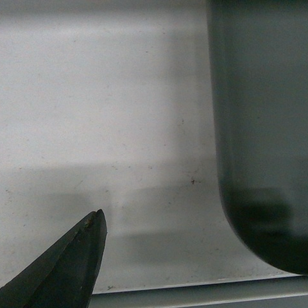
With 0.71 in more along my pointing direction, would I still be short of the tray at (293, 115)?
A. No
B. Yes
B
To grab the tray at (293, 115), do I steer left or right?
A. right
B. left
A
